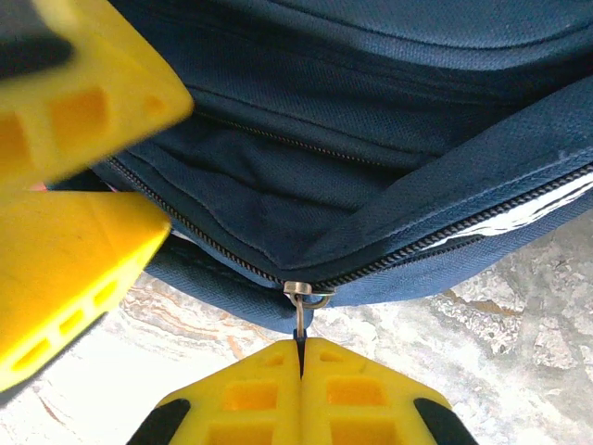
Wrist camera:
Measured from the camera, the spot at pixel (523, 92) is 0.103 m away.
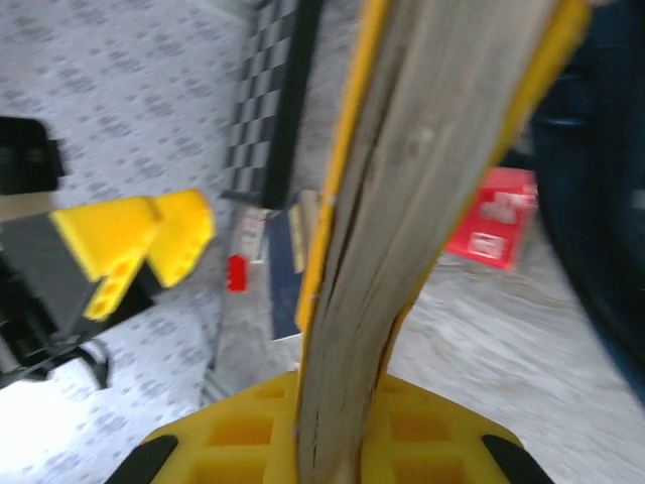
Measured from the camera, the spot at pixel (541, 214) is 0.244 m away.
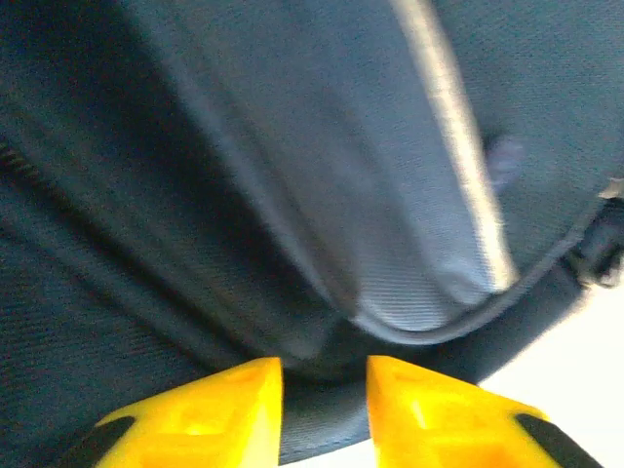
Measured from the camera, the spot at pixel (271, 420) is 0.075 m away.
